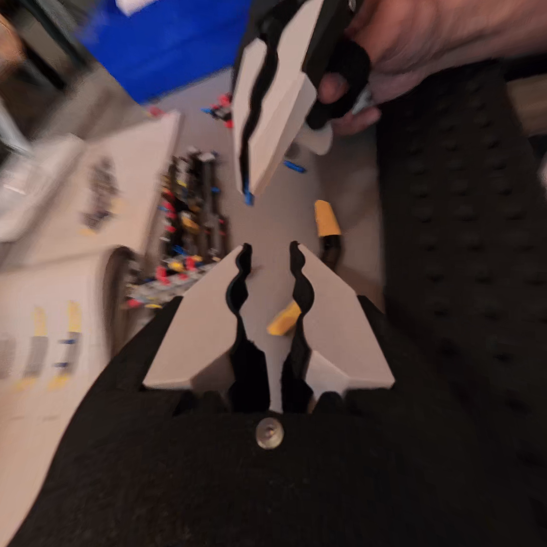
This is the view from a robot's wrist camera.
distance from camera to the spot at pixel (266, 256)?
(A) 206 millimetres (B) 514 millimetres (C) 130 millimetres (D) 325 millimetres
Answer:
(A)
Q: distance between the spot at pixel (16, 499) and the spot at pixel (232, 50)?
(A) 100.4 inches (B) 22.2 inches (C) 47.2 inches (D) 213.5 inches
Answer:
(B)
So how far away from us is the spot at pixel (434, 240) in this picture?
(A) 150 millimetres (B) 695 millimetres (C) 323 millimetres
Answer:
(A)
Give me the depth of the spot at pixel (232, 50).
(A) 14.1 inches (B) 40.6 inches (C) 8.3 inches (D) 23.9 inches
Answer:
(A)
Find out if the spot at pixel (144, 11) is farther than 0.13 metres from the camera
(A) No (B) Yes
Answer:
(B)
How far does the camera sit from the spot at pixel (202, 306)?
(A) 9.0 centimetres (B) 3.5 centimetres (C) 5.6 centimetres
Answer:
(A)
